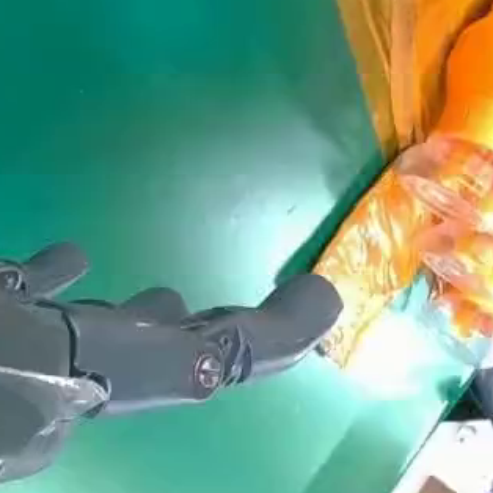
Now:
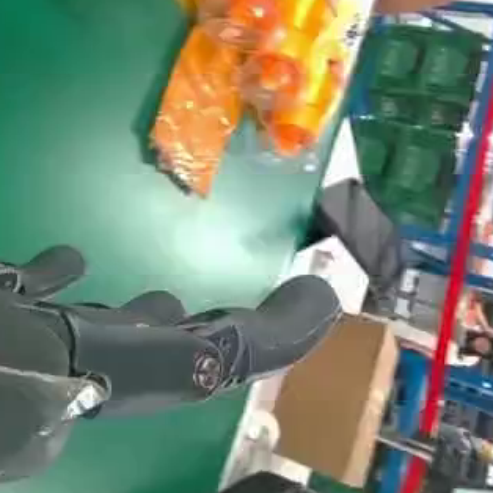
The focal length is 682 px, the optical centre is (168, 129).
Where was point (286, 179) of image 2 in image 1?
[447, 341]
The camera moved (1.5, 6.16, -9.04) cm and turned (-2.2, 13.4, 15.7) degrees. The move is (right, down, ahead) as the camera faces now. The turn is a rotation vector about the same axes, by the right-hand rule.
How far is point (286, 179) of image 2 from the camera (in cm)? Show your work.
In image 1: (447, 341)
Lens distortion: small
Without the rotation = (447, 341) rotated by (2.2, -13.4, -15.7) degrees = (313, 243)
Parallax in y = 243 − 179 = 64 px
Pixels from centre = 243 − 129 = 114 px
Depth = (focal length × move down − pixels from centre × move ahead) ÷ parallax = (682 × 6.16 − 114 × (-9.04)) ÷ 64 = (4201.12 − (-1030.56)) ÷ 64 = 5231.68 ÷ 64 = 81.7 cm
